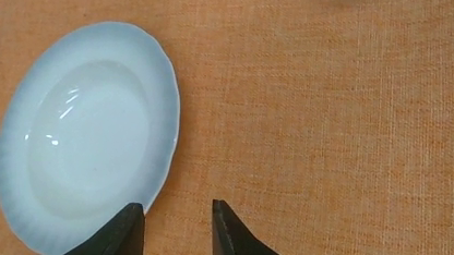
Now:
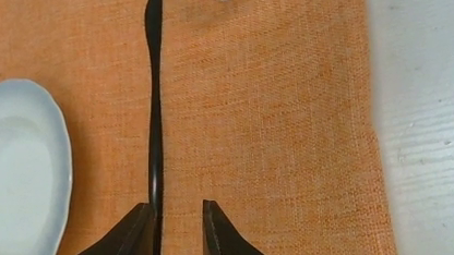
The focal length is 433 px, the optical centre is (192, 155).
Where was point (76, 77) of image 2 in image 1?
[181, 33]
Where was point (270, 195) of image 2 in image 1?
[393, 191]
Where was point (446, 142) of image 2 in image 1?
out of view
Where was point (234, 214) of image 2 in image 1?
[346, 202]
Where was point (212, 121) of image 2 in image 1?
[333, 104]
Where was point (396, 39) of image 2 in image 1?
out of view
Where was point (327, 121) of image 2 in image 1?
out of view
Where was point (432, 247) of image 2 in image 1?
out of view
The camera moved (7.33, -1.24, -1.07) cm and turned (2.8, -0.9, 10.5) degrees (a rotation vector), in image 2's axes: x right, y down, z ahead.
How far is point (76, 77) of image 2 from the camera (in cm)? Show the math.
Same point in image 1: (181, 33)
Lens distortion: small
With the camera's turn undone = (181, 33) rotated by (-2.8, 0.9, -10.5) degrees = (168, 59)
Parallax in x = 168 - 76 = 92 px
Pixels from centre = 168 - 192 = -24 px
Depth = (focal length × move right - pixels from centre × move ahead) / parallax = (433 × 7.33 - (-24) × (-1.07)) / 92 = (3173.89 - 25.68) / 92 = 3148.21 / 92 = 34.2 cm
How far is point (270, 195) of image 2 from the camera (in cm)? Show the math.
Same point in image 1: (393, 191)
Lens distortion: small
With the camera's turn undone = (393, 191) rotated by (-2.8, 0.9, -10.5) degrees = (407, 174)
Parallax in x = 407 - 270 = 137 px
Pixels from centre = 407 - 192 = 215 px
Depth = (focal length × move right - pixels from centre × move ahead) / parallax = (433 × 7.33 - 215 × (-1.07)) / 137 = (3173.89 - (-230.05)) / 137 = 3403.94 / 137 = 24.8 cm
